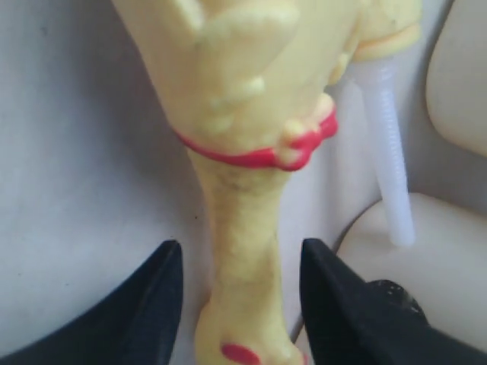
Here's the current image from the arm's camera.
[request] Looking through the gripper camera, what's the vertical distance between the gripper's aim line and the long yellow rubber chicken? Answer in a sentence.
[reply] The up/down offset of the long yellow rubber chicken from the tool axis, in the gripper's own frame, is 6.3 cm up.
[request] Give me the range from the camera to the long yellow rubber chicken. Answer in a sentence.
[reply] Looking through the camera, the long yellow rubber chicken is about 8.0 cm away.
